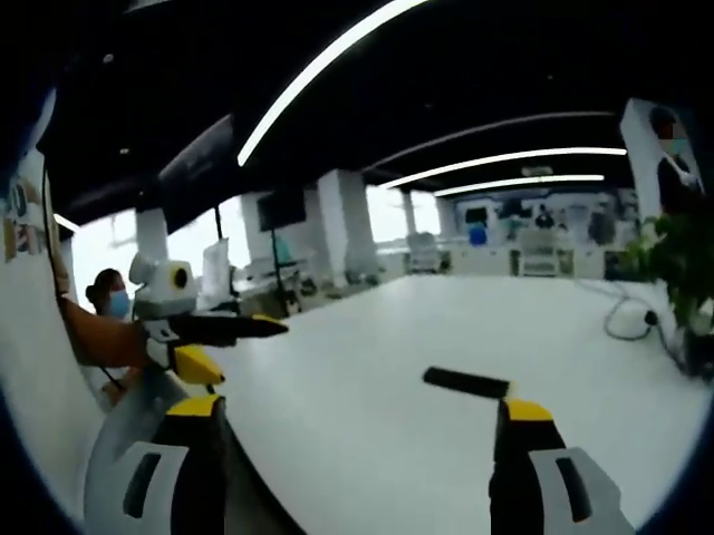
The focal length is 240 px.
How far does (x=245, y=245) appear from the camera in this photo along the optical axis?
145.31 inches

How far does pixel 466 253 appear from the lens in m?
2.855

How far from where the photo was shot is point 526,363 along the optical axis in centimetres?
33.6

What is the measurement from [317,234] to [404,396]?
426.8 centimetres

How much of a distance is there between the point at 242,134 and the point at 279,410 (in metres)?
3.256

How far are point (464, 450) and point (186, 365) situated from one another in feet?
1.013

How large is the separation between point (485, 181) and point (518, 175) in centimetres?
73.2

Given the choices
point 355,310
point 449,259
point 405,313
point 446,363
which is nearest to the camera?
point 446,363

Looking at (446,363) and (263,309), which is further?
(263,309)

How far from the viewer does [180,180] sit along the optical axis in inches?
28.59

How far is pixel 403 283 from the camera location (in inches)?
47.56

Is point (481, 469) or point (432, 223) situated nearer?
point (481, 469)

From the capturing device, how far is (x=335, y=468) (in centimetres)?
21.6

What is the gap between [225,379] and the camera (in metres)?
0.447

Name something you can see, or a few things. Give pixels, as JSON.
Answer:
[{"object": "plant", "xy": [681, 256]}]

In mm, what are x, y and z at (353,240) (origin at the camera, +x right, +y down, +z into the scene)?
(-109, -815, 4152)

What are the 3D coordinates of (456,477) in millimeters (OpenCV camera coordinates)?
(103, 204, 172)

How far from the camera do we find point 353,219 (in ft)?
13.675
